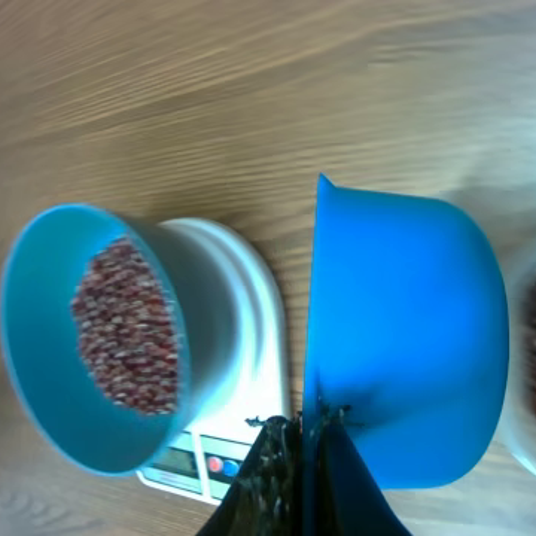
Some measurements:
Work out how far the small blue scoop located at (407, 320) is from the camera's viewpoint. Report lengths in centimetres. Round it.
10
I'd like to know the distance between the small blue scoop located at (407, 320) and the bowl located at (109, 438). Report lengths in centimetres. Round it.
30
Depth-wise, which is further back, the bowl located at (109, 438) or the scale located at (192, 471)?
scale
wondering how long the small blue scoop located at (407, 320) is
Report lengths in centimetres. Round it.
7
